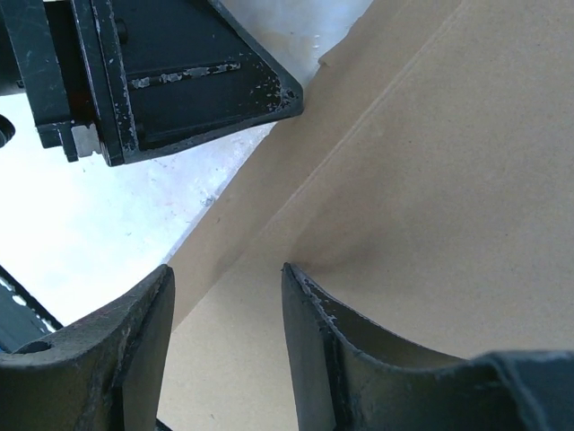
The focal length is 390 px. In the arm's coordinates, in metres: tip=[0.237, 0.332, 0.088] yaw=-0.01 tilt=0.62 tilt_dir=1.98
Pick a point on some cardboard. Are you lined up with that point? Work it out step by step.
Cardboard: at (431, 190)
Going straight down, the gripper lands at: (229, 269)
Gap right in the picture ≈ 0.068 m
Gap up in the picture ≈ 0.035 m
Picture right, in the arm's axes = (cos(yaw), sin(yaw)) = (cos(-0.01), sin(-0.01)) = (1.000, -0.010)
Picture up, in the arm's axes = (-sin(yaw), cos(yaw)) = (0.010, 1.000)
Move = gap right * picture right + gap up * picture up = 0.068 * (1.000, -0.010) + 0.035 * (0.010, 1.000) = (0.068, 0.034) m
Goal = tip + move = (0.237, 0.332) + (0.068, 0.034) = (0.305, 0.366) m
Distance to move = sqrt(0.068^2 + 0.034^2) = 0.076 m
Lined up (within 0.02 m)? 0.076 >= 0.02, so no
